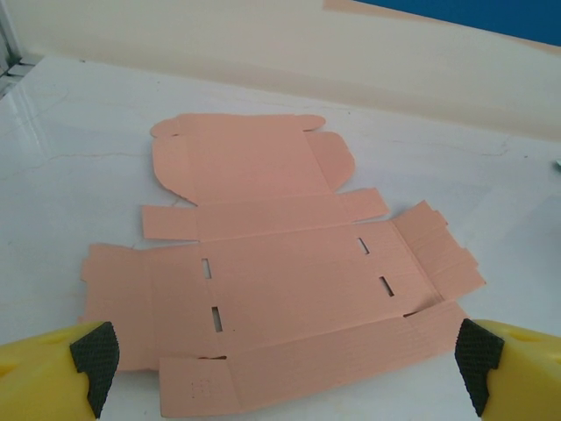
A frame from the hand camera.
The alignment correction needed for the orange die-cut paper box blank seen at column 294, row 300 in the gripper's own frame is 0.8 centimetres right and 10.9 centimetres down.
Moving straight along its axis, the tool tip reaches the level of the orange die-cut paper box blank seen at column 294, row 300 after 14.4 centimetres.
